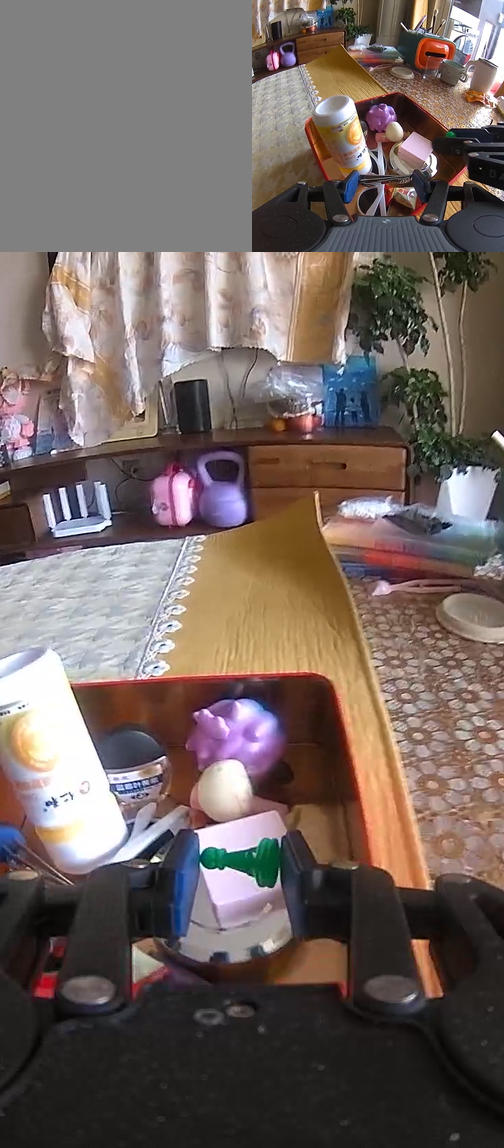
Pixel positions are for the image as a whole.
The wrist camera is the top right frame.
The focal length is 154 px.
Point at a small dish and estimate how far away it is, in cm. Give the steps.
Location: (401, 72)
Opposite edges: (389, 70), (414, 75)
Span in pixels = sqrt((414 - 389)^2 + (75 - 70)^2) = 25 px
True span ≈ 8.3 cm
Depth = focal length * true span / span in pixels = 154 * 8.3 / 25 = 51.1 cm
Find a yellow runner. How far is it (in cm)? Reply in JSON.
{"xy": [340, 71], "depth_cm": 45.8}
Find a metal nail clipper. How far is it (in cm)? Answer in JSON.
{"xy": [385, 179], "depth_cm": 14.7}
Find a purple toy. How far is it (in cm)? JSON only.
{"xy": [381, 117], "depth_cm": 24.2}
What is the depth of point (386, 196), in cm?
17.6
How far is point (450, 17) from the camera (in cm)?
118.5
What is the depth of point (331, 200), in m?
0.074
